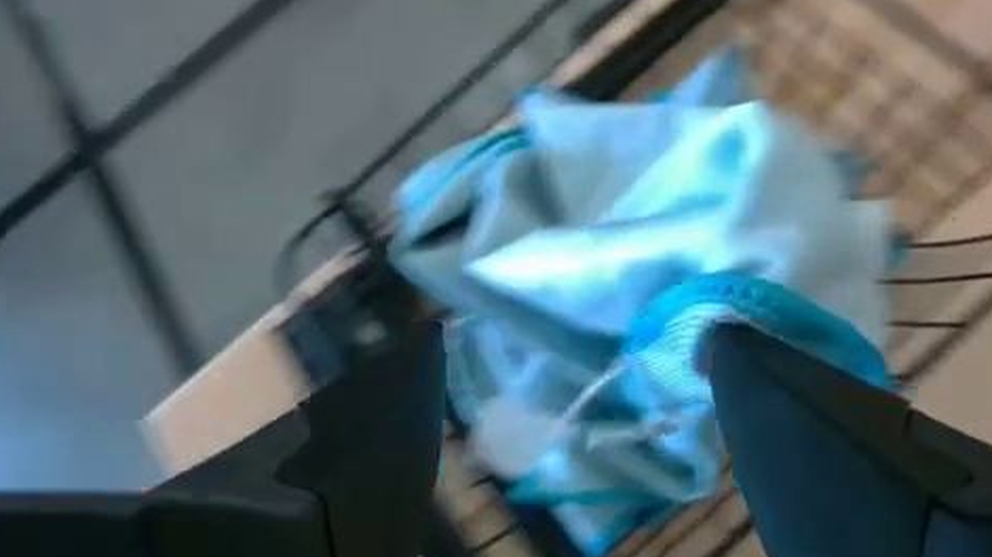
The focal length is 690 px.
How deep is the blue towel at x=659, y=269 relative to the fingertips, in the gripper's pointing direction?
Answer: 14.2 centimetres from the fingertips.
Checking alignment with the blue towel at x=659, y=269: does the arm go left or right?
Answer: From what I can see, right.
